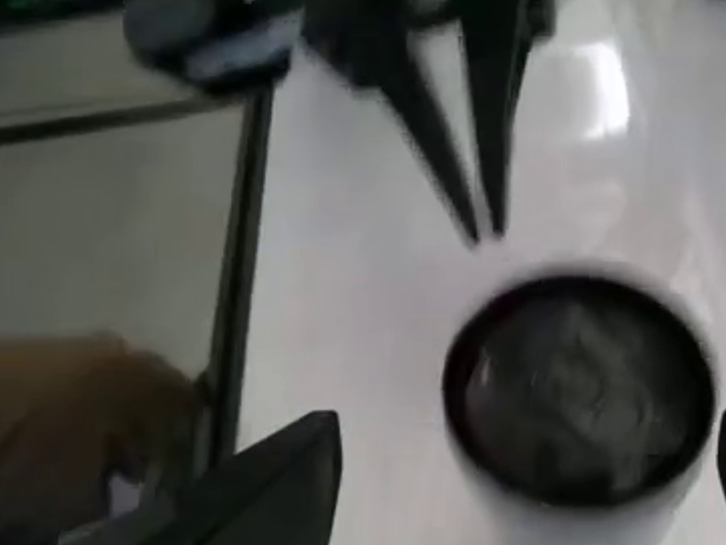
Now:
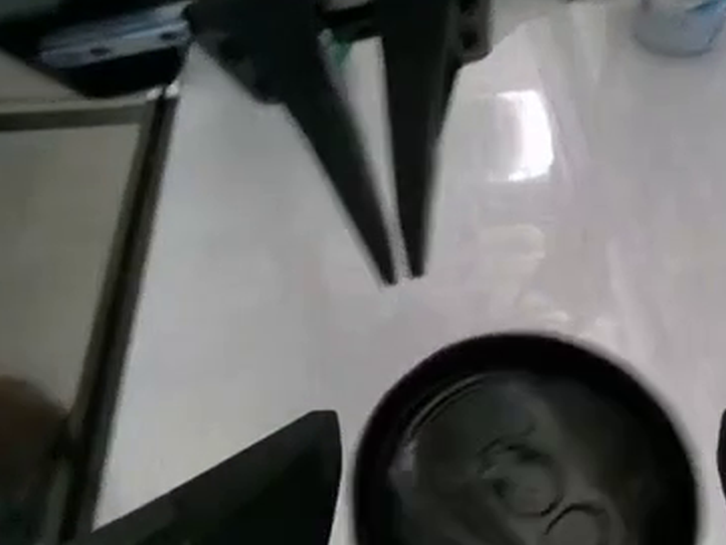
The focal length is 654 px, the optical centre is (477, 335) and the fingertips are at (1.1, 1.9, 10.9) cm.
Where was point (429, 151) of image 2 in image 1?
[506, 133]
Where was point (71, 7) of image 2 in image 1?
[211, 34]
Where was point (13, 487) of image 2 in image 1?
[164, 432]
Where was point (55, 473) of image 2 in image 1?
[200, 416]
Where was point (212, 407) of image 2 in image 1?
[326, 353]
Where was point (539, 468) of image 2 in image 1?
[590, 372]
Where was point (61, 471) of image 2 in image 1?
[205, 414]
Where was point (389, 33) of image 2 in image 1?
[468, 31]
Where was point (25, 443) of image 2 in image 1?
[160, 404]
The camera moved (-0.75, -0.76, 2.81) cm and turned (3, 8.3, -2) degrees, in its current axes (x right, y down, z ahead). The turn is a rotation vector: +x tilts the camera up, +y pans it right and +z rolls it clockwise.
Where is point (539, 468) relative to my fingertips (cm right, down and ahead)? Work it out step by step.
Match in image 1: (590, 372)
Lens distortion: small
Without the rotation = (590, 372) rotated by (-3, -8.3, 2) degrees = (493, 408)
Parallax in y = 408 - 468 = -60 px
Pixels from centre = 408 - 335 = 73 px
Depth = (focal length * move down - pixels from centre * move ahead) / parallax = (654 * (-0.76) - 73 * 2.81) / (-60) = (-497.04 - 205.13) / (-60) = -702.17 / (-60) = 11.7 cm
Right of the camera = (x - centre x) * depth / focal length = (539 - 477) * 11.7 / 654 = 1.1 cm
Down from the camera = (y - centre y) * depth / focal length = (468 - 335) * 11.7 / 654 = 2.4 cm
From the fingertips = (right, down, depth) - fingertips = (1.1, 2.4, 11.7) - (1.1, 1.9, 10.9) = (0.0, 0.5, 0.8) cm
Between the fingers? maybe
